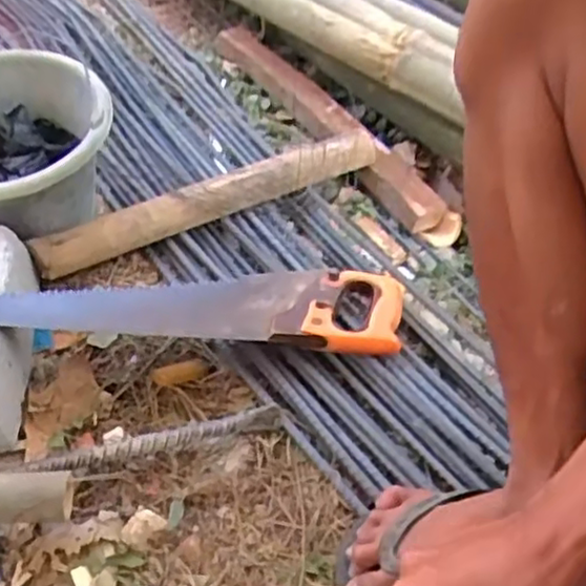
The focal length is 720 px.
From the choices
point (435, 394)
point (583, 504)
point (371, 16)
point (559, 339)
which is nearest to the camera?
point (583, 504)

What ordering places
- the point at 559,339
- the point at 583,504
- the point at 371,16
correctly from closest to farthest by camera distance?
the point at 583,504, the point at 559,339, the point at 371,16

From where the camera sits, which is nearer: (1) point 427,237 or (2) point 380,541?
(2) point 380,541

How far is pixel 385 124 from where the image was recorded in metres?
1.197

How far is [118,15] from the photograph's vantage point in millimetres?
1412

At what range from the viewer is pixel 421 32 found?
1.141 m

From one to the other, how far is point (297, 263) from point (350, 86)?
1.295 feet

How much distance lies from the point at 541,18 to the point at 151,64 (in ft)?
3.191

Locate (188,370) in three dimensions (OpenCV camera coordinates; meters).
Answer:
(-0.123, 0.091, 0.833)

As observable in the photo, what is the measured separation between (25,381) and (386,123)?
716 mm

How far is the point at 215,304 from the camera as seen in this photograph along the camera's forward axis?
79.7cm

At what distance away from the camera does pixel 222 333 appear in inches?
30.41

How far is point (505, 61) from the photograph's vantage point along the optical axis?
1.506 ft

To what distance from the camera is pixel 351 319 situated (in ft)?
2.855

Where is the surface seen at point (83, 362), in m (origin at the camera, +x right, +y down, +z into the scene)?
(-0.241, 0.080, 0.810)

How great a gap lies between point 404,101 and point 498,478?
0.604 metres

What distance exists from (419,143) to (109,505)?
737 millimetres

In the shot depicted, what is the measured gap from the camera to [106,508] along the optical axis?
0.699 meters

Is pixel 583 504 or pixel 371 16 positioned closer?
pixel 583 504

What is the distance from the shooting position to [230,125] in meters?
1.155

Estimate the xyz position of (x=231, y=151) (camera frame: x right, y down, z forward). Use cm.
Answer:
(-9.4, -21.2, 110.8)

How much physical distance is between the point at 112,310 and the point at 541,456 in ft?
1.440

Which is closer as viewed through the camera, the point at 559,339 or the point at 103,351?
the point at 559,339
